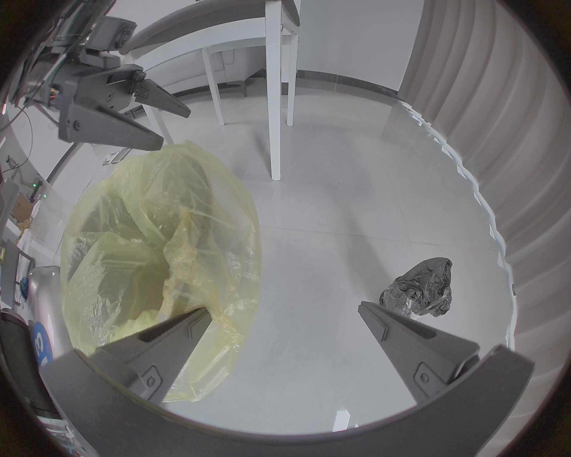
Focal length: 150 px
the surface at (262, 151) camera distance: 52.5 centimetres
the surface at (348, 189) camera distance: 44.2 centimetres
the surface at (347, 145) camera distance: 56.4 centimetres
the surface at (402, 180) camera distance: 47.9 centimetres
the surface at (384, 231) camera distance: 37.6 centimetres
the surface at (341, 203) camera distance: 41.5 centimetres
